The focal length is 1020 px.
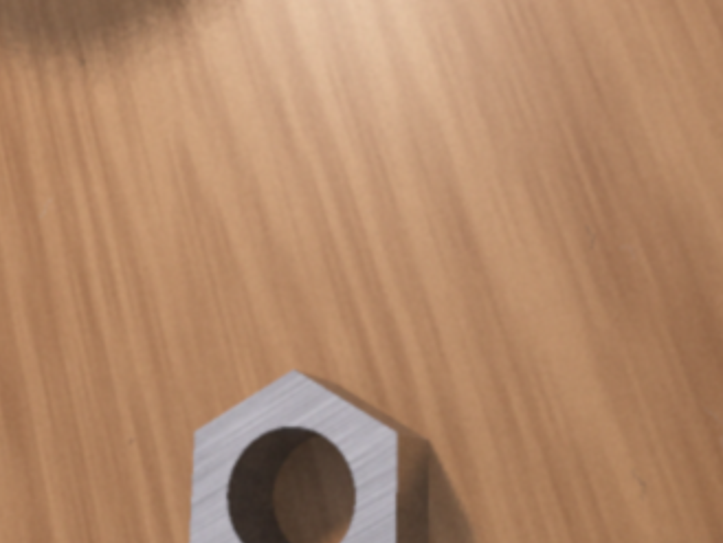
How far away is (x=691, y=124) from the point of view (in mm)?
186

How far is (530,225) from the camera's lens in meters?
0.192

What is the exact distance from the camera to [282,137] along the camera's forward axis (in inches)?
8.39

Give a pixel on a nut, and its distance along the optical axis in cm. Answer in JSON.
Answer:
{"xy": [247, 500], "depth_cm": 18.5}

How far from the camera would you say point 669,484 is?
17.4cm

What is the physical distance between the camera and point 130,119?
227 millimetres

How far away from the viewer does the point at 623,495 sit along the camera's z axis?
0.577 feet
